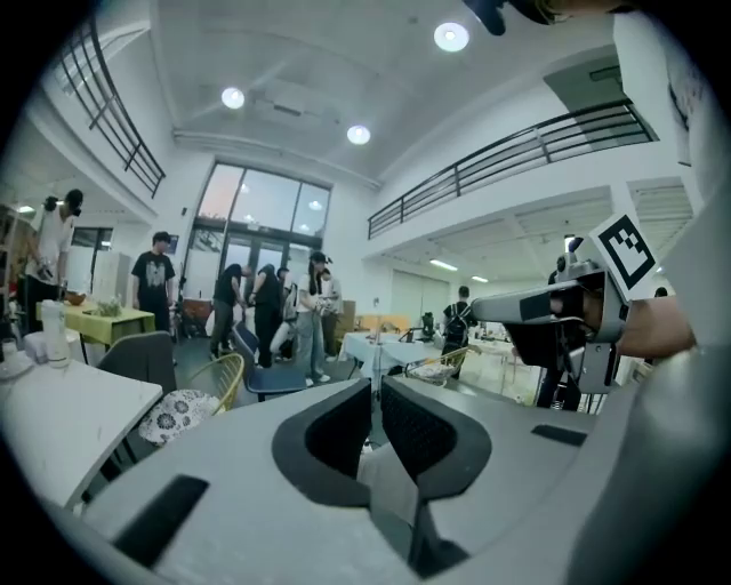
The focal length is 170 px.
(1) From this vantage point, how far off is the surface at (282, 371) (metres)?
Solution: 1.20m
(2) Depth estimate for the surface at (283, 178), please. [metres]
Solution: 4.20m
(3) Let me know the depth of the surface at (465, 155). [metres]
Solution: 2.48m
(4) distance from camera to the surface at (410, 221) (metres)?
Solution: 3.43m
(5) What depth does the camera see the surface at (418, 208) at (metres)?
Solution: 3.33m
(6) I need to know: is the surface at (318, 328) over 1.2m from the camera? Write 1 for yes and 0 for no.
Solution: 1
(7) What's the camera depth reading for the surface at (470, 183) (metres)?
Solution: 2.41m
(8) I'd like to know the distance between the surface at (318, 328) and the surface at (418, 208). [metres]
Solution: 3.04m
